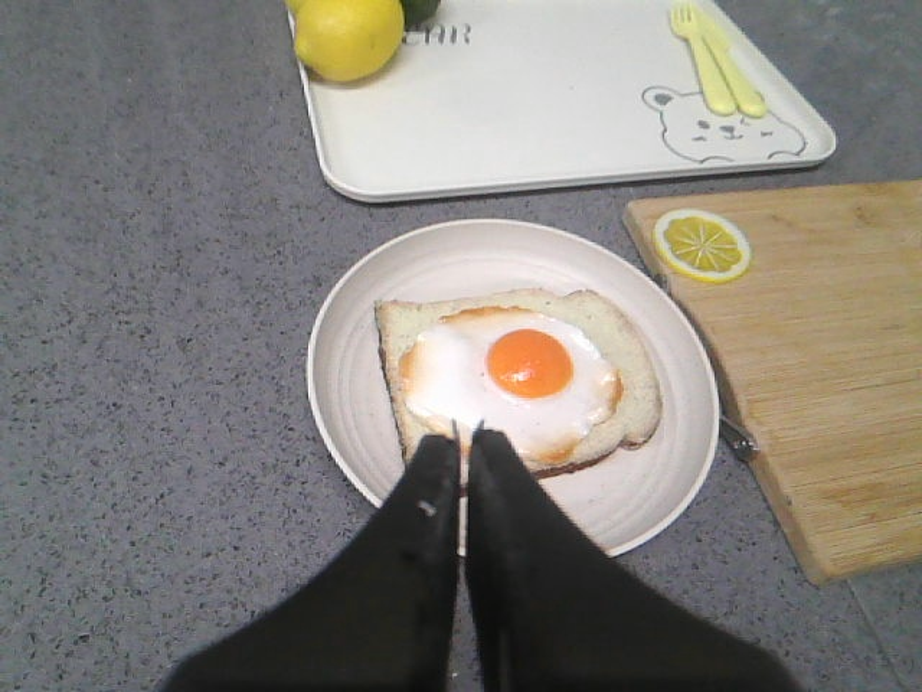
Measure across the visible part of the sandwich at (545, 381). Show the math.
Actual size: about 13.3 cm
Opposite edges: (390, 394), (654, 372)
Apparent size = sqrt((654 - 390)^2 + (394 - 372)^2) = 265 px
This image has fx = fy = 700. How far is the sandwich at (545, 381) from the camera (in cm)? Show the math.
Depth = focal length * actual size / apparent size = 700 * 13.3 / 265 = 35.1 cm
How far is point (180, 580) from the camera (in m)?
0.29
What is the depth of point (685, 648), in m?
0.06
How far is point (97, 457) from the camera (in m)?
0.31
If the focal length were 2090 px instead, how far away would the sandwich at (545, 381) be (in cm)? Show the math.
Depth = focal length * actual size / apparent size = 2090 * 13.3 / 265 = 104.9 cm
